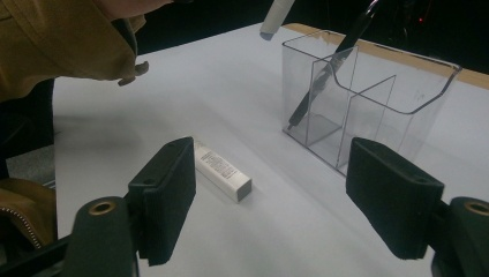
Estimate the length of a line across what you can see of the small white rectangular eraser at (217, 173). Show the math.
Actual size ≈ 2.2 cm
Endpoints: (212, 181), (226, 162)
Size in pixels = √((226 − 212)² + (181 − 162)²) = 24 px
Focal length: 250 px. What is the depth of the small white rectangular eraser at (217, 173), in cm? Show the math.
Distance = focal length × actual size / size in pixels = 250 × 2.2 / 24 = 22.9 cm
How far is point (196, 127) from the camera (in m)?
0.313
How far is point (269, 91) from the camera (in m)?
0.371
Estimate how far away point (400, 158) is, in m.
0.080
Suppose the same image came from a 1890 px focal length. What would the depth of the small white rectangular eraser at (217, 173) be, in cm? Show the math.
Distance = focal length × actual size / size in pixels = 1890 × 2.2 / 24 = 173.2 cm
